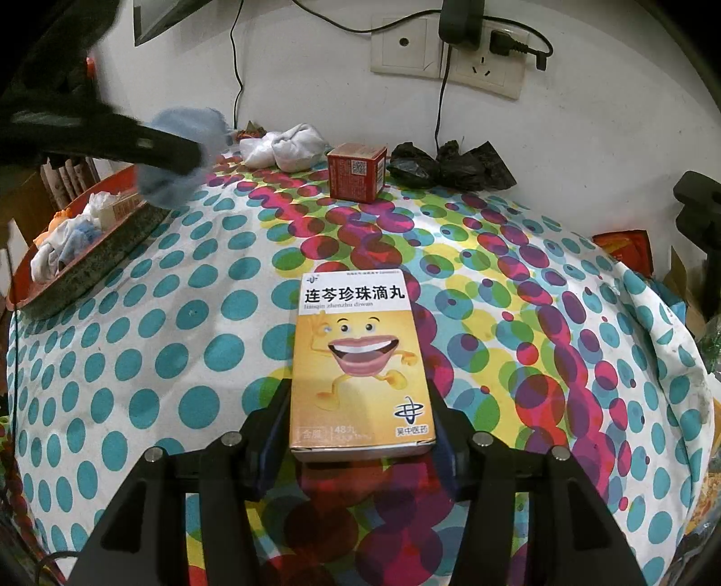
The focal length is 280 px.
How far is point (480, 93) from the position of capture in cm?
19.8

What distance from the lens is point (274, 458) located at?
0.07m

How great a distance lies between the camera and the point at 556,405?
0.12m

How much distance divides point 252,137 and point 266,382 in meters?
0.42

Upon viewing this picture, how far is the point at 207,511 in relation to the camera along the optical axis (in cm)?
4.5

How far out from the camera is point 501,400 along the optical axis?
0.12 meters

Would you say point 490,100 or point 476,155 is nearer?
point 490,100

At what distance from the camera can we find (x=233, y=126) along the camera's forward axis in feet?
1.30

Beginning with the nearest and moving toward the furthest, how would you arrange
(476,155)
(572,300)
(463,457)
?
1. (463,457)
2. (572,300)
3. (476,155)

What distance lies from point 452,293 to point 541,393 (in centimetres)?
8.2

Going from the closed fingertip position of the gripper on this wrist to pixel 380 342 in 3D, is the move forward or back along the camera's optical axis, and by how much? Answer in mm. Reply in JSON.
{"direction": "back", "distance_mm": 23}

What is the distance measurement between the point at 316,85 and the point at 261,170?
0.15 metres

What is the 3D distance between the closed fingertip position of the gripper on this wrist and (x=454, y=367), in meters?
0.05

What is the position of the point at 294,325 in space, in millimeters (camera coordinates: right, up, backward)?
(-35, -7, -149)

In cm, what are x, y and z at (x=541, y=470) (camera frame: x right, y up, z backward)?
(5.6, -4.8, -6.0)

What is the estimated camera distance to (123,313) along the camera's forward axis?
15.2 centimetres

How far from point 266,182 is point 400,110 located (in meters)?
0.18

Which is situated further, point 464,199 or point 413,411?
point 464,199

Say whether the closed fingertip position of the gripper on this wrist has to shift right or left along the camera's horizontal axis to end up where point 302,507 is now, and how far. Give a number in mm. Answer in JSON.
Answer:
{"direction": "left", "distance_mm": 23}

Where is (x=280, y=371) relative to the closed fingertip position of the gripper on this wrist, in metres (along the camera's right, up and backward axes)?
(-0.039, 0.007, -0.002)

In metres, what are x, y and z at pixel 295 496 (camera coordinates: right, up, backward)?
(-0.025, -0.076, -0.094)

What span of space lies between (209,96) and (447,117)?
452 mm

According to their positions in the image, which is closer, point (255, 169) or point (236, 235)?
point (236, 235)

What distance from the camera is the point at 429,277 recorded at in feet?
0.57

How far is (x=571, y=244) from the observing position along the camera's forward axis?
215 mm

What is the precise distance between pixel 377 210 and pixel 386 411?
182 millimetres

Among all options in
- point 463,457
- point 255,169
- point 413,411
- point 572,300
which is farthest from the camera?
point 255,169
